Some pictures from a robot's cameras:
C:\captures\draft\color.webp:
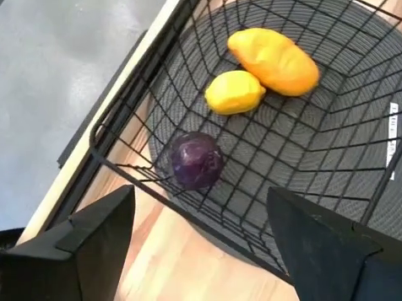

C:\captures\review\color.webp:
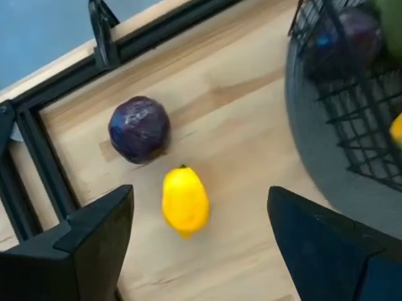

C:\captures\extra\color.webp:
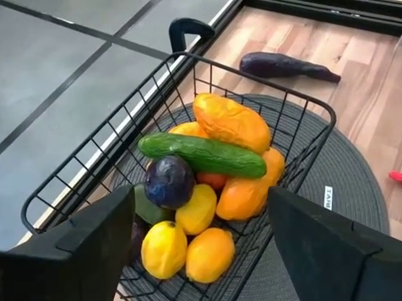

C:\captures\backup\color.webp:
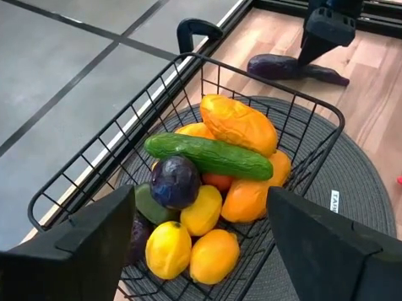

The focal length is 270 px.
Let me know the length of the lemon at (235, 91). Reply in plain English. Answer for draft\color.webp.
The span of the lemon at (235, 91) along its longest direction is 6.9 centimeters.
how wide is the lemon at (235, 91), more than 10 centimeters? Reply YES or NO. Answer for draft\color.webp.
NO
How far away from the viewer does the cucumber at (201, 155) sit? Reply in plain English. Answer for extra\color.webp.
Measured from the camera, the cucumber at (201, 155) is 33.1 centimeters away.
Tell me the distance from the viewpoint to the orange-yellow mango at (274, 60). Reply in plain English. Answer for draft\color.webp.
Looking through the camera, the orange-yellow mango at (274, 60) is about 31.2 centimeters away.
